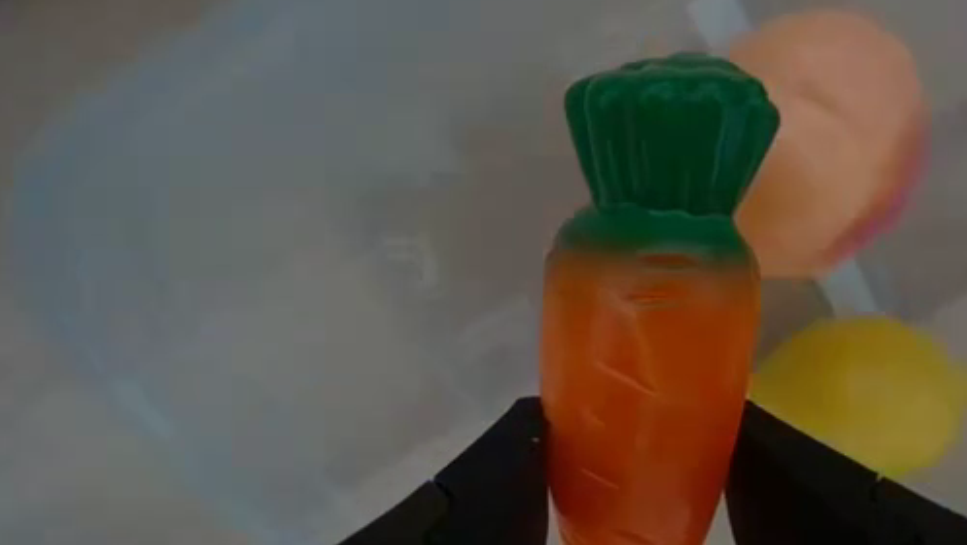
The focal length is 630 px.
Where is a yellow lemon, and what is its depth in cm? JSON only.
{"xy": [866, 390], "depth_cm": 14.6}
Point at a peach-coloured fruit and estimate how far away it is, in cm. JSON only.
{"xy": [837, 135], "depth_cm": 12.2}
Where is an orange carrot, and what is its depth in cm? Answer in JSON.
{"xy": [646, 427], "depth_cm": 8.4}
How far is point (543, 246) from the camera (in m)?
0.164
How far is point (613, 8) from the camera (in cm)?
14.7
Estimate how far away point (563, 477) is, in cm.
9.3
